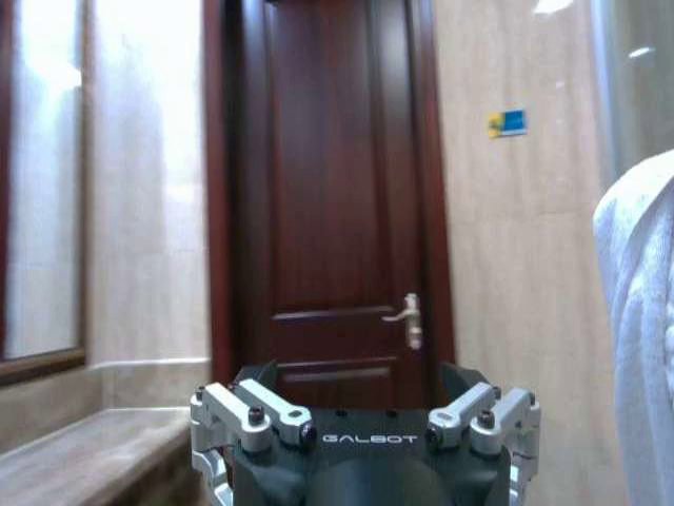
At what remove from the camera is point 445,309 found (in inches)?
43.39

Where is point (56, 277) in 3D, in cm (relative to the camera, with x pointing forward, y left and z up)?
(123.3, 102.9, -6.2)

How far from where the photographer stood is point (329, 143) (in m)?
1.279

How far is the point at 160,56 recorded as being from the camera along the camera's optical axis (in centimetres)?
129.1

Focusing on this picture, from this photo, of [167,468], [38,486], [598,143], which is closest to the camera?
[38,486]

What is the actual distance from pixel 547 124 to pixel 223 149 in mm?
1107

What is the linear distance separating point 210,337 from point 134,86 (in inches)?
30.73

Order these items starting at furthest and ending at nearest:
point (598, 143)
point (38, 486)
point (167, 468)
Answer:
point (598, 143)
point (167, 468)
point (38, 486)

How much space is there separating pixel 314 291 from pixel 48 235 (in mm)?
984

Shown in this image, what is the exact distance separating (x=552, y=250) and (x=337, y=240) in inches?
27.97

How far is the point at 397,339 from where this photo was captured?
3.952 feet

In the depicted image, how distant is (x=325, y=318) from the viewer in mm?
1238

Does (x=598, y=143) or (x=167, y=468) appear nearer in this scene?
(x=167, y=468)

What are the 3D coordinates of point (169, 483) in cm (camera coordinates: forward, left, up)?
(96.2, 48.6, -48.4)

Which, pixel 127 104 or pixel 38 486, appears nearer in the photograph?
pixel 38 486

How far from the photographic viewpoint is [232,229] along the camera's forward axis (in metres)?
1.227

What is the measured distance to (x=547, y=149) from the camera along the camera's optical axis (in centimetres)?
112.7

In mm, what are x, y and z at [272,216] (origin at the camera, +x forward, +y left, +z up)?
(1277, 255, 108)

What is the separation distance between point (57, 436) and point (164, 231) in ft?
1.802

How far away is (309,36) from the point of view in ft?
4.306

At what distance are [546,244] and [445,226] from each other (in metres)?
0.320

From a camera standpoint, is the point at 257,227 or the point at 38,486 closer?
the point at 38,486

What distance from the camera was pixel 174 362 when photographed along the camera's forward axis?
1168 millimetres
